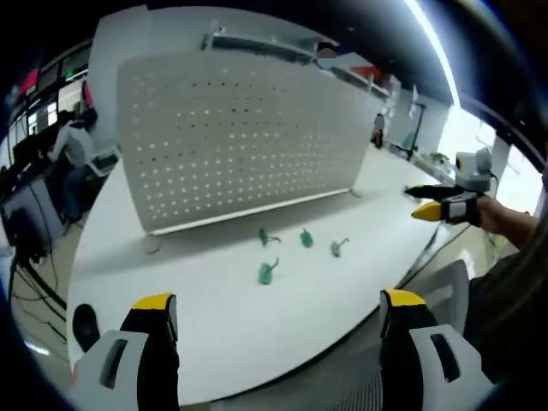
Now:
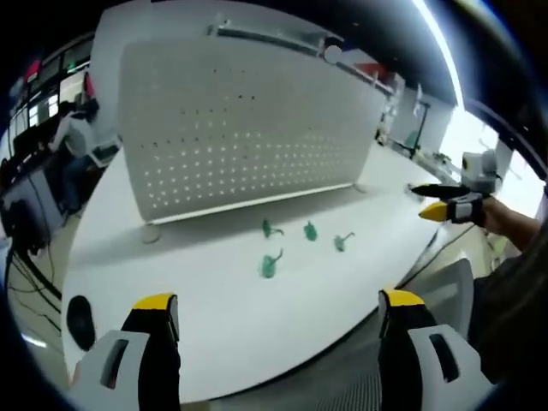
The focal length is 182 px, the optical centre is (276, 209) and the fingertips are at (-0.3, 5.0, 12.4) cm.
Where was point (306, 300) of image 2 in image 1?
[303, 306]
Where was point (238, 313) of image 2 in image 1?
[236, 319]
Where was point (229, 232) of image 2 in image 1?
[227, 241]
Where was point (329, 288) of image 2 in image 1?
[325, 293]
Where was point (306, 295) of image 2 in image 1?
[303, 301]
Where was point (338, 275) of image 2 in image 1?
[334, 280]
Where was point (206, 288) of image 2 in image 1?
[206, 296]
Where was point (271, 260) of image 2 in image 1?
[268, 268]
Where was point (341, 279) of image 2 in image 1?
[337, 284]
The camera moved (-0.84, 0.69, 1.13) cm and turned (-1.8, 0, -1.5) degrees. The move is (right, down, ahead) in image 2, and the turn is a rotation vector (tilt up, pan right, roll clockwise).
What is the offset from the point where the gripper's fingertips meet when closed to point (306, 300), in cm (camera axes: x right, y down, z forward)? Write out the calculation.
Match in image 1: (303, 306)
Lens distortion: too large to triangulate
Depth by eye: about 27.6 cm
Right of the camera: about 5.1 cm
Down from the camera: about 15.4 cm
Offset = (right, down, depth) - fingertips = (5.1, 15.4, 27.6) - (-0.3, 5.0, 12.4) = (5.4, 10.4, 15.2) cm
Between the fingers? no
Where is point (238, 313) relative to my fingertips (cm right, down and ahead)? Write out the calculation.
Match in image 1: (236, 319)
Lens distortion: too large to triangulate
Depth by eye: about 24.0 cm
Right of the camera: about -5.8 cm
Down from the camera: about 15.9 cm
Offset = (right, down, depth) - fingertips = (-5.8, 15.9, 24.0) - (-0.3, 5.0, 12.4) = (-5.5, 10.9, 11.6) cm
Between the fingers? no
